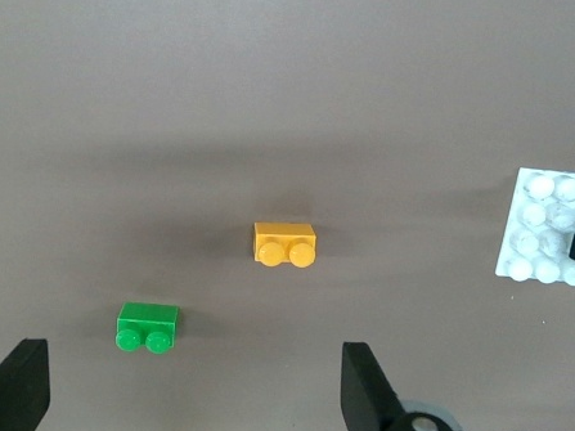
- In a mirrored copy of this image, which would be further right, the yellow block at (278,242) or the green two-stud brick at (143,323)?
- the green two-stud brick
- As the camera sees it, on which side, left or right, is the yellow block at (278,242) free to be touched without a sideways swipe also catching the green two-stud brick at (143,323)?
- right
